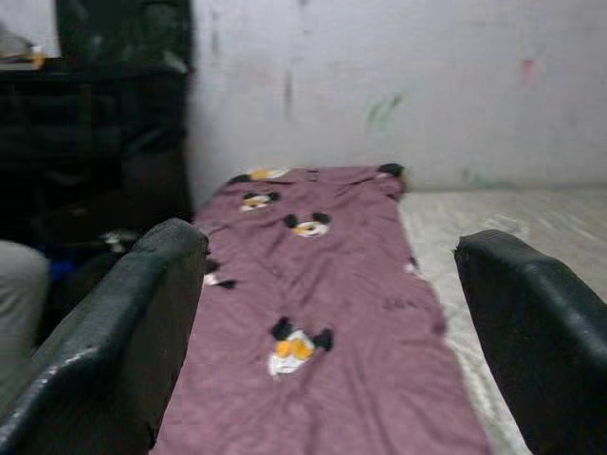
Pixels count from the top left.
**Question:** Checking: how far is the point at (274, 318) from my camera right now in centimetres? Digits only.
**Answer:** 72.0

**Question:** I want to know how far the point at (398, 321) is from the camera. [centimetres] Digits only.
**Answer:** 66.7

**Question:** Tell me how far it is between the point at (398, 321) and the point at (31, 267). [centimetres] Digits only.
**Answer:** 84.4

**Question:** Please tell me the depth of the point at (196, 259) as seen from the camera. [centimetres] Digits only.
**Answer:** 9.0

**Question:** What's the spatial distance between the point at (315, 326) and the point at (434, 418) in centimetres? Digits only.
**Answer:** 25.7

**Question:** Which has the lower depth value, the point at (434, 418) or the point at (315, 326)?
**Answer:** point at (434, 418)

